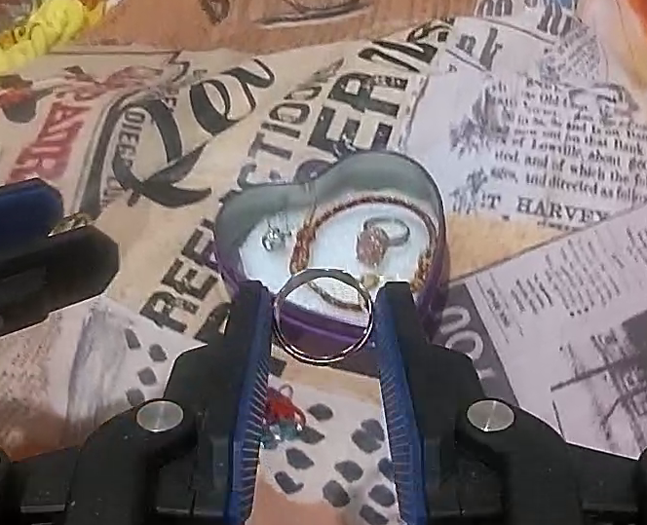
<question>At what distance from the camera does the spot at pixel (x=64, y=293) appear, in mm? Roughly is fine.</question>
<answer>around 132 millimeters</answer>
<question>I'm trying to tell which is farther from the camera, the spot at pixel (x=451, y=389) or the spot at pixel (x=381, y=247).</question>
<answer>the spot at pixel (x=381, y=247)</answer>
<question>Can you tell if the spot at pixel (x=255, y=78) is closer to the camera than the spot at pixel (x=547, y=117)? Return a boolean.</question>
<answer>false</answer>
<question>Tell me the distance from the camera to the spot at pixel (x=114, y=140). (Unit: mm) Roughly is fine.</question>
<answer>around 353 millimeters</answer>
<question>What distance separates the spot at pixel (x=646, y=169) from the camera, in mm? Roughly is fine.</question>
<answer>around 284 millimeters</answer>
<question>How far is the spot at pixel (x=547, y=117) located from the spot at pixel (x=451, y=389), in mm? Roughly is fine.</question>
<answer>around 268 millimeters</answer>
